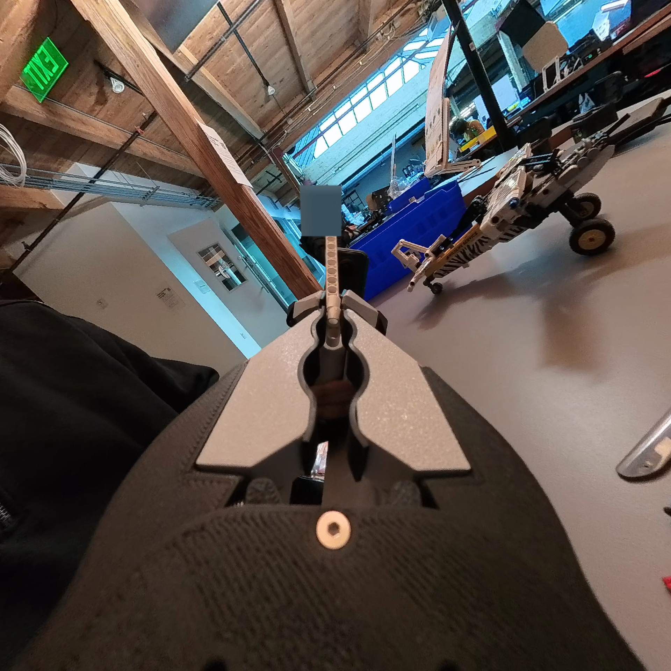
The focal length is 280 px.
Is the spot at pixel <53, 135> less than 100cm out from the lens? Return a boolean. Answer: False
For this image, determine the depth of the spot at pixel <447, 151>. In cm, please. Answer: About 110.3cm
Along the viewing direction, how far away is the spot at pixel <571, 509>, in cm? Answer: About 12.1cm
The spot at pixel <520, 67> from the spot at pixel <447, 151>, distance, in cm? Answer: About 548.9cm
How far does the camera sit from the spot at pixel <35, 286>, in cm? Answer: About 403.0cm
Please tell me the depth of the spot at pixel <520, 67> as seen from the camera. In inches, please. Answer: About 176.3in
